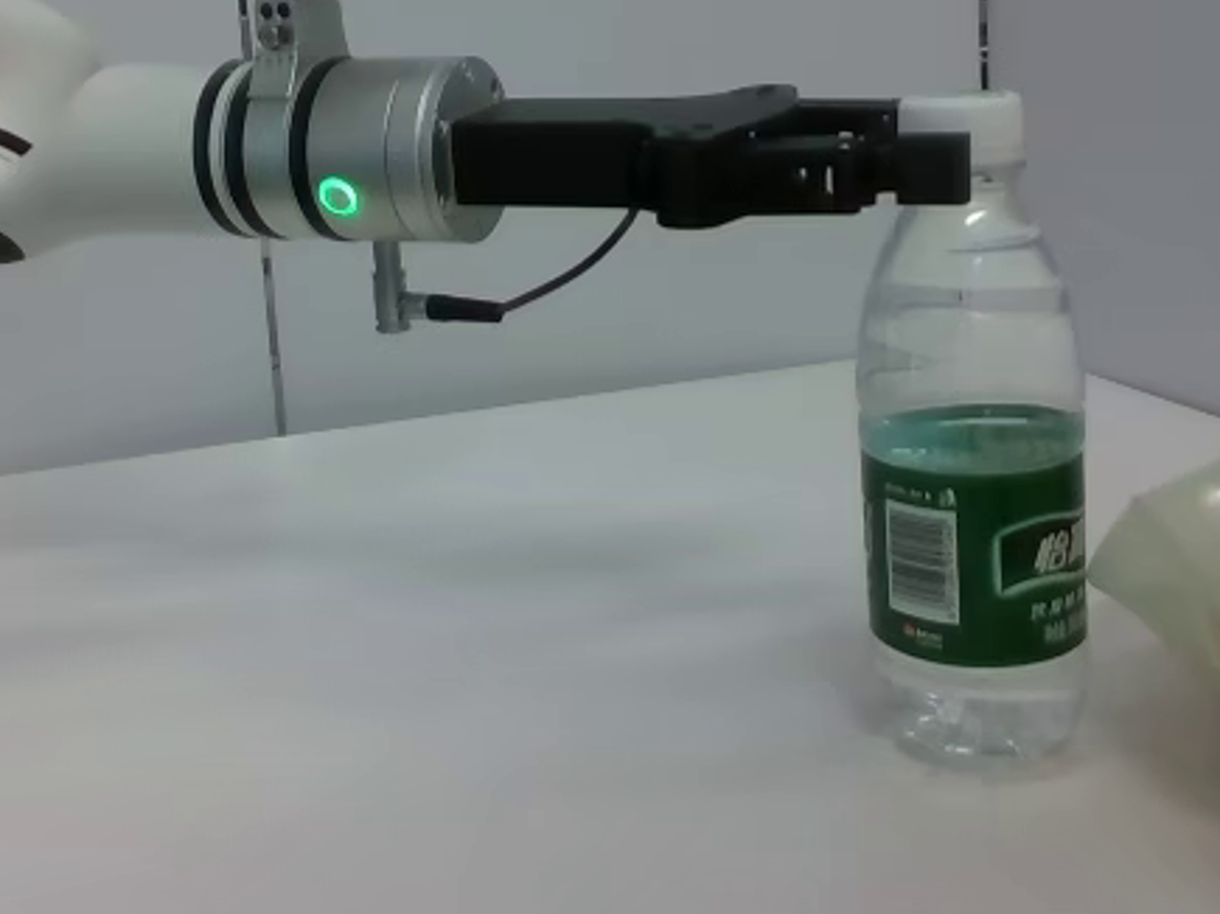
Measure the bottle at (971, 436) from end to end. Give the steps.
Actual size: about 17.4 cm
Opposite edges: (956, 97), (987, 763)
Apparent size = sqrt((987 - 956)^2 + (763 - 97)^2) = 667 px
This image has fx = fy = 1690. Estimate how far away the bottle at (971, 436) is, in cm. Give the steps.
Distance from the camera = focal length * actual size / apparent size = 1690 * 17.4 / 667 = 44.1 cm
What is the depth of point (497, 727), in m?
0.511
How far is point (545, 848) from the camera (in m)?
0.439
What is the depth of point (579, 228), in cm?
91.5
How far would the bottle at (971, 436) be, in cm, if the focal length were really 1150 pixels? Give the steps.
Distance from the camera = focal length * actual size / apparent size = 1150 * 17.4 / 667 = 30.0 cm
